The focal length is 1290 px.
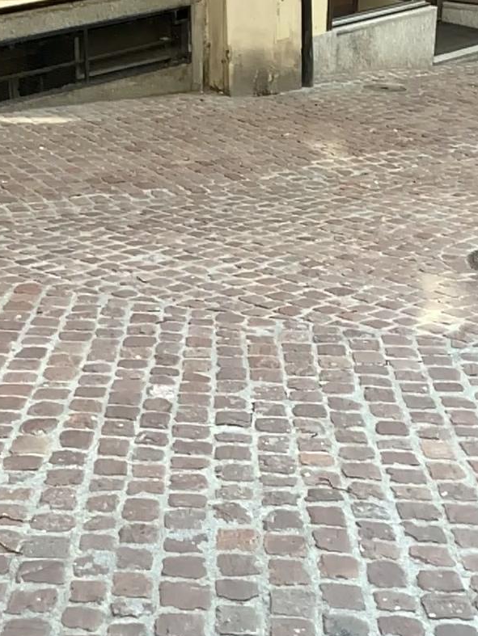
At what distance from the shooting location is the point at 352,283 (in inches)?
182

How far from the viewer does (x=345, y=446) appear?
330 cm

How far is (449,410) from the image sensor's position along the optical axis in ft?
11.7

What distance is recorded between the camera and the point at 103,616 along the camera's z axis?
251 cm

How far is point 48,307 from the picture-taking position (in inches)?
167

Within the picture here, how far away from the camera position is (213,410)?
3475 millimetres

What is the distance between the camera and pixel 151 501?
297cm
